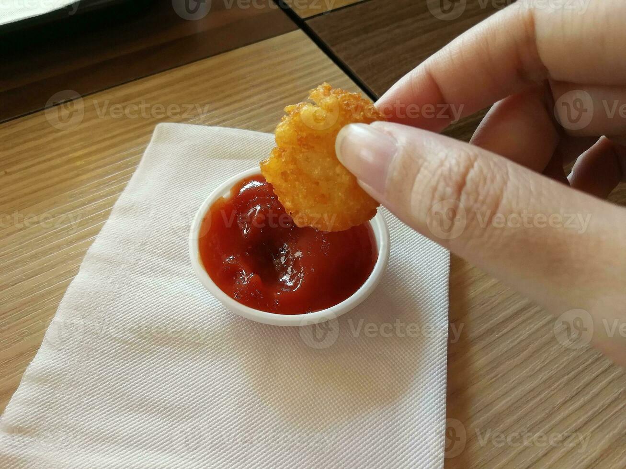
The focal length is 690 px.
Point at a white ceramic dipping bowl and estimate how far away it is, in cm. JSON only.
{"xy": [277, 318], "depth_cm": 19.3}
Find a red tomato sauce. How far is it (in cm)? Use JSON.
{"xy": [281, 254], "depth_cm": 21.3}
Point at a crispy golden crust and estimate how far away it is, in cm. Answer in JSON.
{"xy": [319, 162], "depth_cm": 18.9}
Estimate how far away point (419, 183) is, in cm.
16.5
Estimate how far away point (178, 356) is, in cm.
19.7
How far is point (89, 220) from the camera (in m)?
0.230
